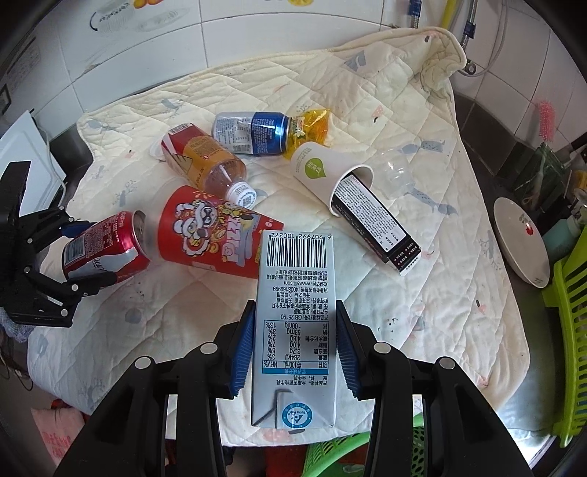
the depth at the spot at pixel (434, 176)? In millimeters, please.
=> The spot at pixel (434, 176) sits about 291 millimeters away.
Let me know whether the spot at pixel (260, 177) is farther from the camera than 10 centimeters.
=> Yes.
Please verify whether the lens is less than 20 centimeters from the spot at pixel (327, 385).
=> Yes.
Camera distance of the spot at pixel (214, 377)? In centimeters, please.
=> It's about 6.6 centimeters away.
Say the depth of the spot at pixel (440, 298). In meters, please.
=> Depth: 0.212 meters.
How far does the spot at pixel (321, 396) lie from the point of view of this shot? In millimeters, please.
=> Close to 91 millimeters.
